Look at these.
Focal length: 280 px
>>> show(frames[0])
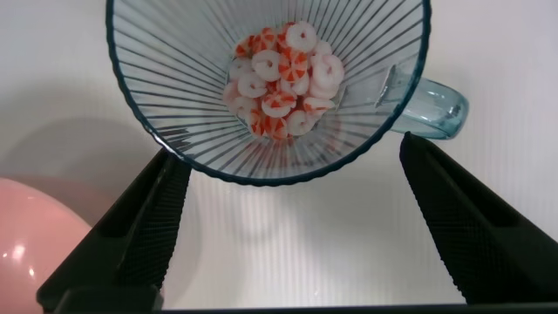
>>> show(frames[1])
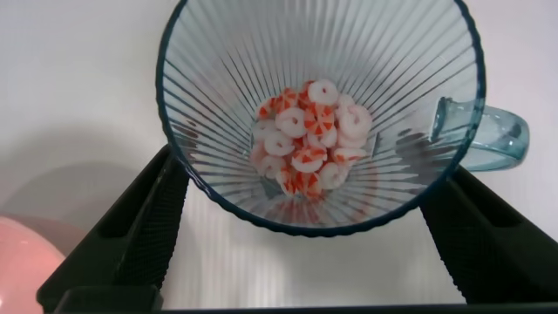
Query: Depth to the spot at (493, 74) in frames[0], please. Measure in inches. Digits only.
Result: 7.0
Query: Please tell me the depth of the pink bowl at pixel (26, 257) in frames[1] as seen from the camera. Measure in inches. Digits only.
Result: 6.3
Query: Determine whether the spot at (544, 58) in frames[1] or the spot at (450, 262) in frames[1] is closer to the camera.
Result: spot at (450, 262) in frames[1]
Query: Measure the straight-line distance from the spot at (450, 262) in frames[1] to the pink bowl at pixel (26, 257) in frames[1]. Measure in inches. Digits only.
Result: 8.3
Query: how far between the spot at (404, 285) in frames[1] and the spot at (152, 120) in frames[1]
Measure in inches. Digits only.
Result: 7.6
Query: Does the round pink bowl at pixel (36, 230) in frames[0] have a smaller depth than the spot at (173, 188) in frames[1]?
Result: No
